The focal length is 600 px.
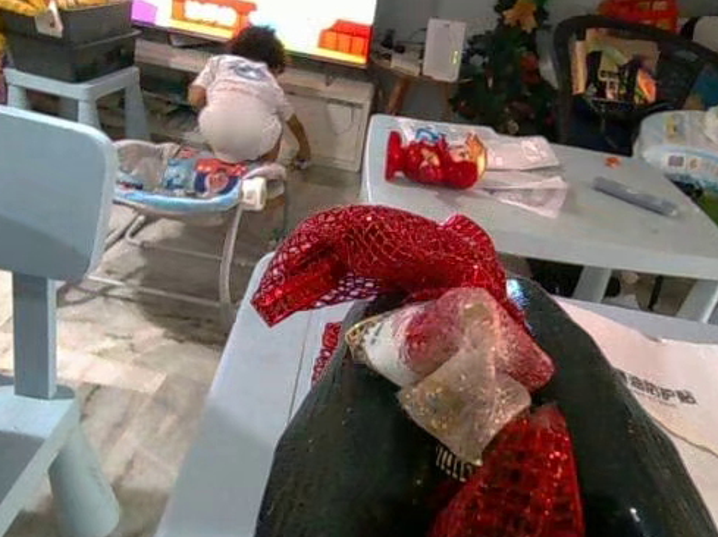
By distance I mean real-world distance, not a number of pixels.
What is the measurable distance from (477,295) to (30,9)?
1.88m

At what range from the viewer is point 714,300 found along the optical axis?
1069 mm

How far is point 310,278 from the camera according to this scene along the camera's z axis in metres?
0.07

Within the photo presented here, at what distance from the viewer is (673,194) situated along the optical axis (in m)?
1.27

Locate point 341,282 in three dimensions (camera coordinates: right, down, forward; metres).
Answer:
(-0.002, 0.002, 0.073)

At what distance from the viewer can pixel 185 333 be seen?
4.448 feet

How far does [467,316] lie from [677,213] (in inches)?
50.58

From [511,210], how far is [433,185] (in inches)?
5.89

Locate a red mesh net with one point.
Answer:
[401,254]

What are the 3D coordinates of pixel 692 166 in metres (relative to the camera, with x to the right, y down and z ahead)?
(0.867, -0.266, 1.495)

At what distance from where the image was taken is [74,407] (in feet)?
2.66

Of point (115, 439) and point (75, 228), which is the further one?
point (115, 439)

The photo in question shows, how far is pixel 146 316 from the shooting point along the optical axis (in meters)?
1.39

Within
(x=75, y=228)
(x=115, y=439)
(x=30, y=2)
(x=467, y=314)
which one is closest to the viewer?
(x=467, y=314)

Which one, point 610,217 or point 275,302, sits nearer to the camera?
point 275,302

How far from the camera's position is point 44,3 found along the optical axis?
1.59 metres

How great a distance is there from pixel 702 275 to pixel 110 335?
1.19 meters

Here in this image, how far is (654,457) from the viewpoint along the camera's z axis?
0.06 metres
